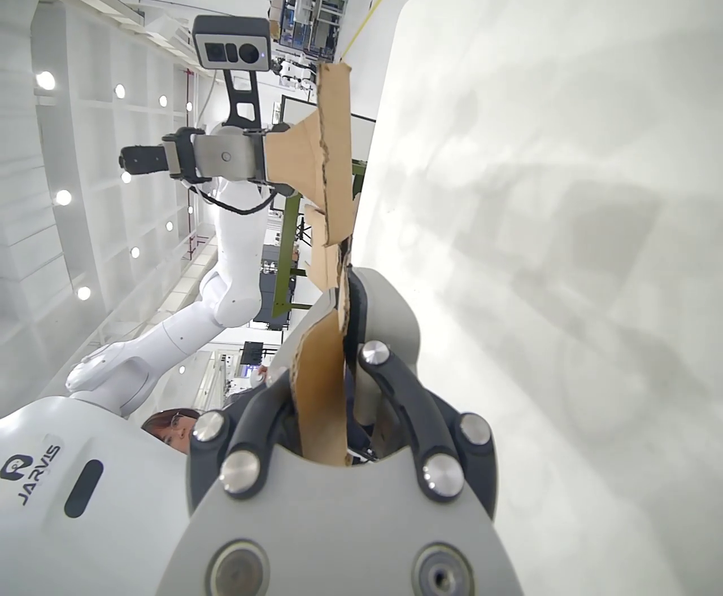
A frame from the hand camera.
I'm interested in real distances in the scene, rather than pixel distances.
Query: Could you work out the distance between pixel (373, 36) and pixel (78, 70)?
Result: 14.1ft.
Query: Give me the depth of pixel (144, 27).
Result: 12.2ft.
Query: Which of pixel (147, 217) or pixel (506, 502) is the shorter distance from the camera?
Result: Pixel (506, 502).
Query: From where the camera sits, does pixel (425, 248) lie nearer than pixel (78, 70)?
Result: Yes.
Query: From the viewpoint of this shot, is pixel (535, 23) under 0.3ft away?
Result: No.
